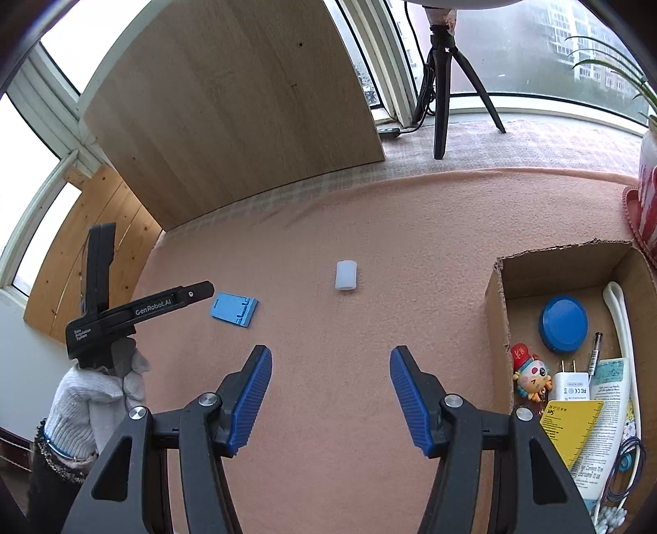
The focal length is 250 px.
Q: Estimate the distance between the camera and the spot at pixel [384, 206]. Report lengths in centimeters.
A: 29.2 centimetres
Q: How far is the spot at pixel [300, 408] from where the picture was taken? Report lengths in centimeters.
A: 21.8 centimetres
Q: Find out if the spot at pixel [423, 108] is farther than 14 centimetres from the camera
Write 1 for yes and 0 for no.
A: 1
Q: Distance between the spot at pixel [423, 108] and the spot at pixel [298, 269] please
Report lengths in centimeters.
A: 32.6 centimetres
